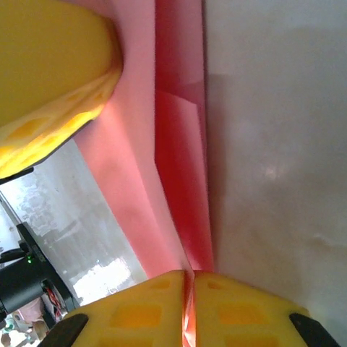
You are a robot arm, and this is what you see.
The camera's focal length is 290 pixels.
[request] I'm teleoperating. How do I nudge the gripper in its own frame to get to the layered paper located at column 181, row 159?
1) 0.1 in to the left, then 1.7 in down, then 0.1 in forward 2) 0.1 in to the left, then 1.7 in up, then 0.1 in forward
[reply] 2)
